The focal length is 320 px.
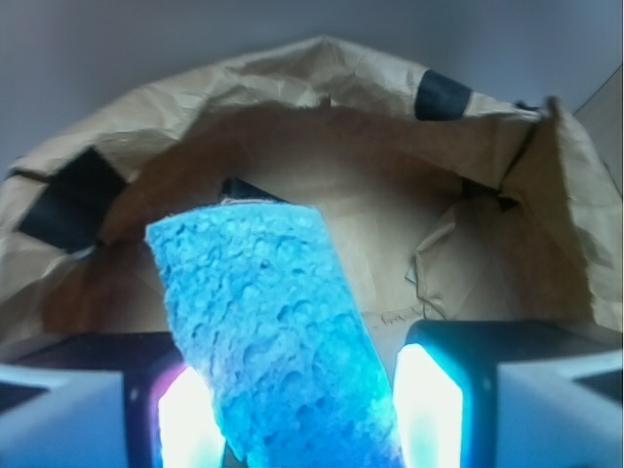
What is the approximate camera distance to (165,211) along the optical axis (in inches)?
8.09

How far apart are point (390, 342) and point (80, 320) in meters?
0.188

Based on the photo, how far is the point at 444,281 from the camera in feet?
0.655

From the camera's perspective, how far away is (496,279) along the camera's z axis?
20.0 centimetres

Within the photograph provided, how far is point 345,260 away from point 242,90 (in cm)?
11.8

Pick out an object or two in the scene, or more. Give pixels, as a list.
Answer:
- blue sponge [278,322]

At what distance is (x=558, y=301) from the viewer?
0.180m

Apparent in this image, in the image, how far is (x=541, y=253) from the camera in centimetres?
18.7

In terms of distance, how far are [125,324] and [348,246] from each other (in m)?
0.146

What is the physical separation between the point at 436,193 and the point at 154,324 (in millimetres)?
200

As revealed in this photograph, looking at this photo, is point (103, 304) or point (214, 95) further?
point (103, 304)

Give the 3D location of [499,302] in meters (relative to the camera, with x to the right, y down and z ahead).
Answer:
(0.127, 0.040, 0.195)

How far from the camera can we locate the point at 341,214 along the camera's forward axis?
0.214 meters

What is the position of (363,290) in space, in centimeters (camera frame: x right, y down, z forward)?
(4.1, 3.2, 20.0)

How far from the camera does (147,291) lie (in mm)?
197

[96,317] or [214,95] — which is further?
[96,317]

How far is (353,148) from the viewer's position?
21.6 centimetres
